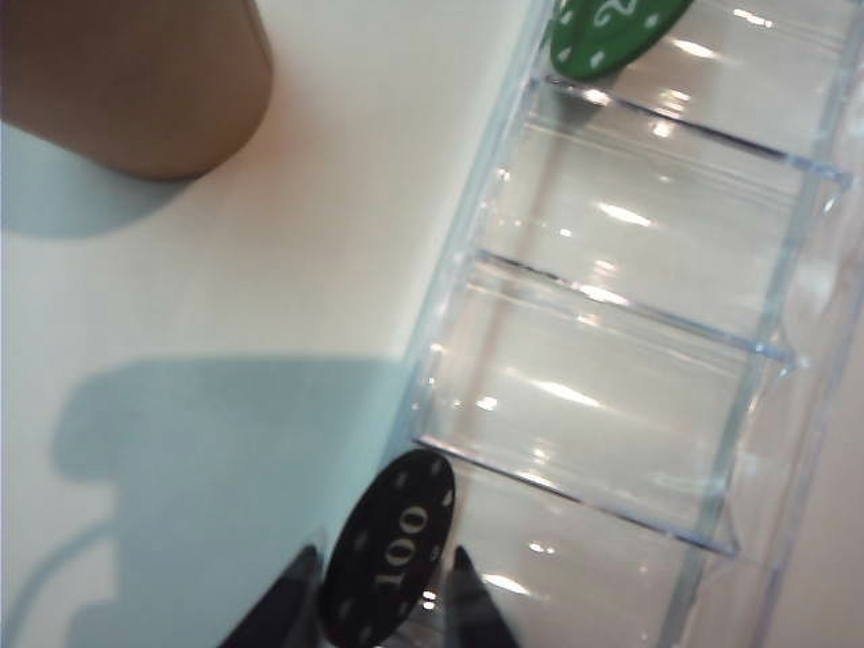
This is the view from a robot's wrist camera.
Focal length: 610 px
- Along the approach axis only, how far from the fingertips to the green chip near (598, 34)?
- Something like 7.6 centimetres.
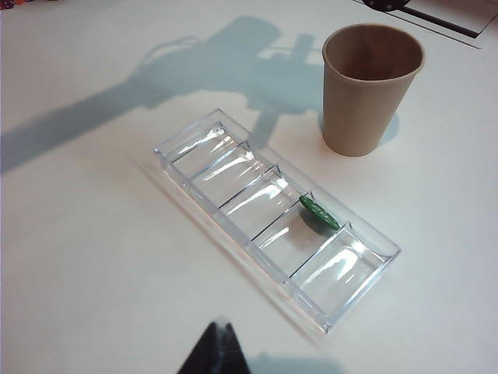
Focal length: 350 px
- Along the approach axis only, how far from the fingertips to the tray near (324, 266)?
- Something like 13.8 centimetres.
